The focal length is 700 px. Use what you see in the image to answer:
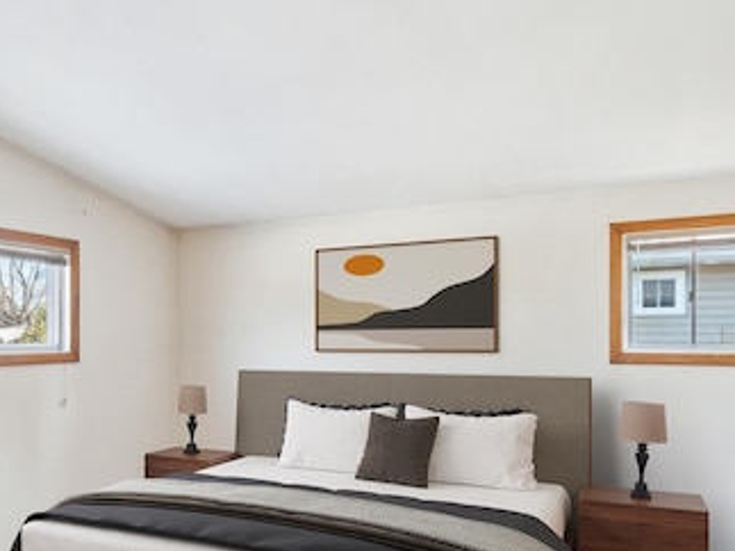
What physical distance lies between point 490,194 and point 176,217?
2.04 meters

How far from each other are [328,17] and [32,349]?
2.47 meters

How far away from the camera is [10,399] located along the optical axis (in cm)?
347

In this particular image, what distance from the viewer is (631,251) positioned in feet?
13.6

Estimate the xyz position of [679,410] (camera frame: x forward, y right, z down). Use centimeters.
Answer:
(388, 154, 71)

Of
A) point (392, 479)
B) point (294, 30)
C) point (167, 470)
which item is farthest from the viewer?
point (167, 470)

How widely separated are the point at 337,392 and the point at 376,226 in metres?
1.07

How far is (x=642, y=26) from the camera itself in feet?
8.61

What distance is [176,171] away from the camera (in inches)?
155

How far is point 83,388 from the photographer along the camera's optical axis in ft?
13.1

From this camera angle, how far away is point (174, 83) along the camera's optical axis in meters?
2.98

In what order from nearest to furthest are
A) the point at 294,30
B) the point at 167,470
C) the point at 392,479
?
the point at 294,30 → the point at 392,479 → the point at 167,470

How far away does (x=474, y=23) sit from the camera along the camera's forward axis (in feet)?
8.51

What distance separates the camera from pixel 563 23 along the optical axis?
260 cm

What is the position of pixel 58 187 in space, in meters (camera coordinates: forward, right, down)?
(3.93, -1.82, -0.53)

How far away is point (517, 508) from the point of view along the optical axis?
312cm

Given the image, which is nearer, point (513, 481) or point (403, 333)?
point (513, 481)

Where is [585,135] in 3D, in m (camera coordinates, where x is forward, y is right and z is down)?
(3.46, 0.93, -0.60)

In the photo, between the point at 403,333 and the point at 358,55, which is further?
the point at 403,333

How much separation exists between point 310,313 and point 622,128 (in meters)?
2.09

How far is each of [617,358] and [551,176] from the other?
40.1 inches

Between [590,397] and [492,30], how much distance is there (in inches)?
83.1

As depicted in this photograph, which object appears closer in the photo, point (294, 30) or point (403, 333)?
point (294, 30)
